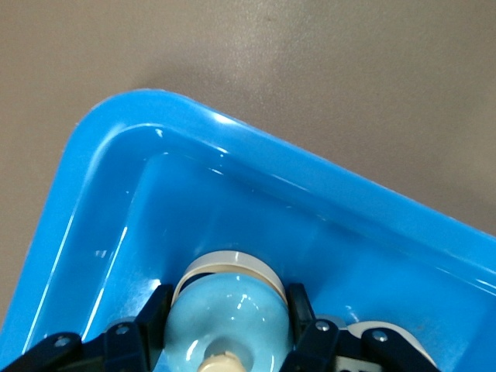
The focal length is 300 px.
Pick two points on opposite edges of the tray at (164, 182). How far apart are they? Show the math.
Actual size ≈ 17.9 cm
Edge pixels: (37, 228), (481, 232)
Size in the image = sqrt((481 - 37)^2 + (232 - 228)^2) = 444 px
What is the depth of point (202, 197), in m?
0.15
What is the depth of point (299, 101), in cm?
14.4
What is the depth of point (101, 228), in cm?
13.4
